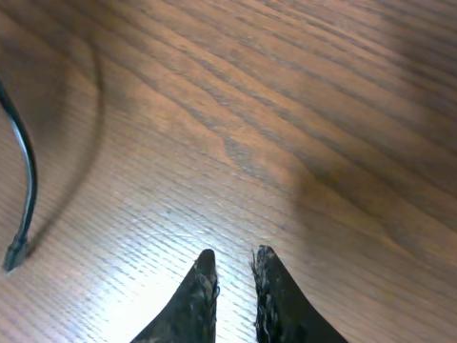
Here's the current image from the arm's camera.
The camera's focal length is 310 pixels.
the small plug distance from viewpoint - 19 centimeters
sideways offset of the small plug from fingertips - 13 centimeters to the left
